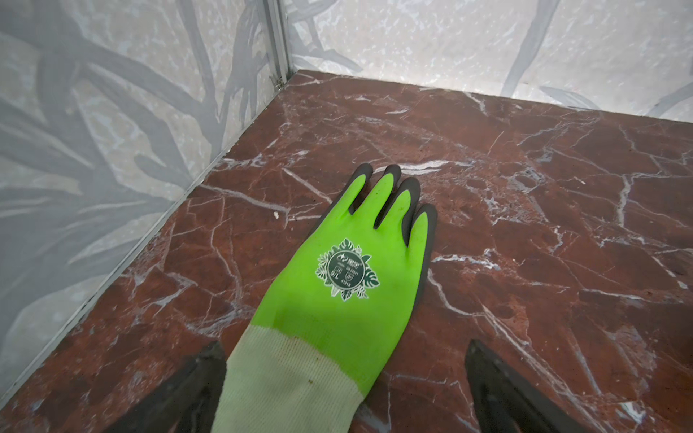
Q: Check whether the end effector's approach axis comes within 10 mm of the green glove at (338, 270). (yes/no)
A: no
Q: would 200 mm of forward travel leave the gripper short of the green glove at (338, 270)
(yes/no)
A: no
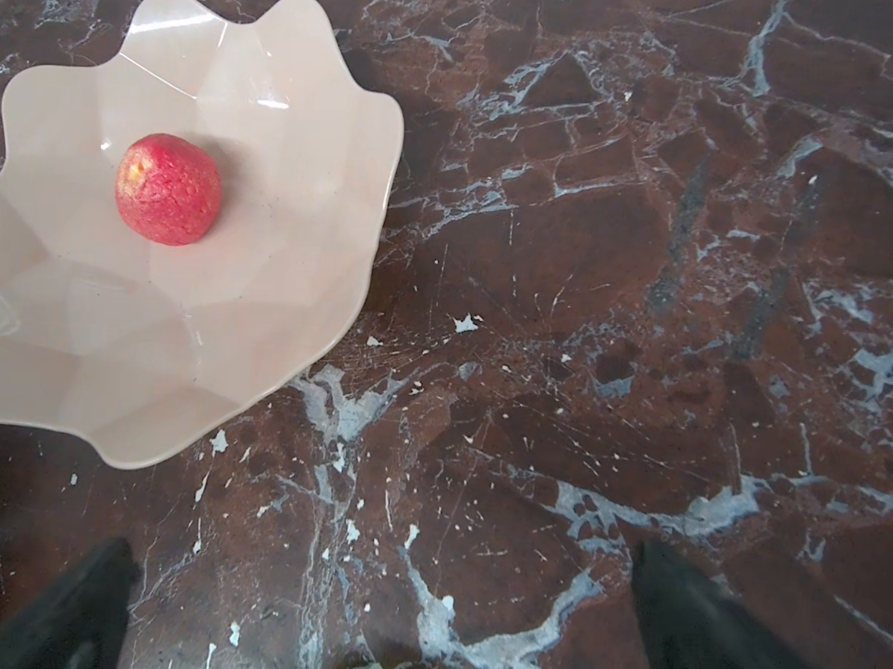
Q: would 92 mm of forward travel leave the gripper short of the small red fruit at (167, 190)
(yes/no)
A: yes
